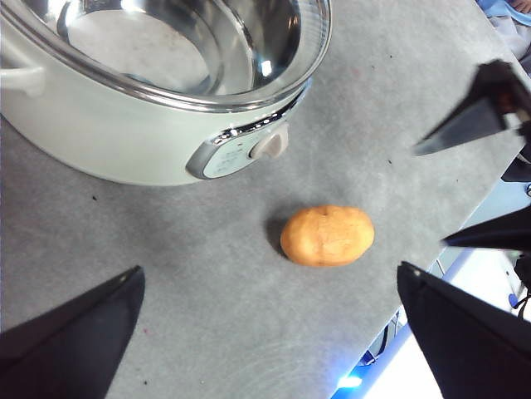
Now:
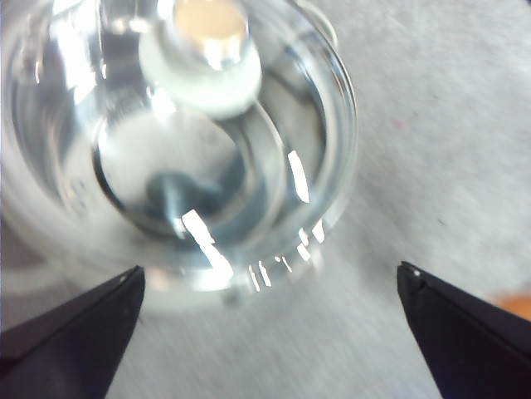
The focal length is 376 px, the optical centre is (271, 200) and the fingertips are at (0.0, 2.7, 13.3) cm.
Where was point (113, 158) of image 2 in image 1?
[81, 35]
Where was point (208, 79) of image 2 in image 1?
out of view
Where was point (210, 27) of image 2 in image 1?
out of view
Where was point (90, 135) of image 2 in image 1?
[60, 6]
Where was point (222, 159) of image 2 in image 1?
[191, 71]
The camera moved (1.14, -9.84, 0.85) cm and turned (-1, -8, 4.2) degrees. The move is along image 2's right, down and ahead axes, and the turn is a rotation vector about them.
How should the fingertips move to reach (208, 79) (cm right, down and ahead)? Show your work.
In image 1: out of view, so can't triangulate
Estimated depth ≈ 20.2 cm
Right of the camera = (x − centre x) × depth / focal length = (208 − 271) × 20.2 / 376 = -3.4 cm
Down from the camera = (y − centre y) × depth / focal length = (79 − 200) × 20.2 / 376 = -6.5 cm
From the fingertips = (right, down, depth) − fingertips = (-3.4, -6.5, 20.2) − (0.0, 2.7, 13.3) = (-3.4, -9.2, 6.9) cm
Between the fingers? no
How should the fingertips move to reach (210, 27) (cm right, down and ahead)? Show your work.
In image 1: out of view, so can't triangulate
Estimated depth ≈ 19.7 cm
Right of the camera = (x − centre x) × depth / focal length = (210 − 271) × 19.7 / 376 = -3.2 cm
Down from the camera = (y − centre y) × depth / focal length = (27 − 200) × 19.7 / 376 = -9.1 cm
From the fingertips = (right, down, depth) − fingertips = (-3.2, -9.1, 19.7) − (0.0, 2.7, 13.3) = (-3.2, -11.8, 6.4) cm
Between the fingers? no
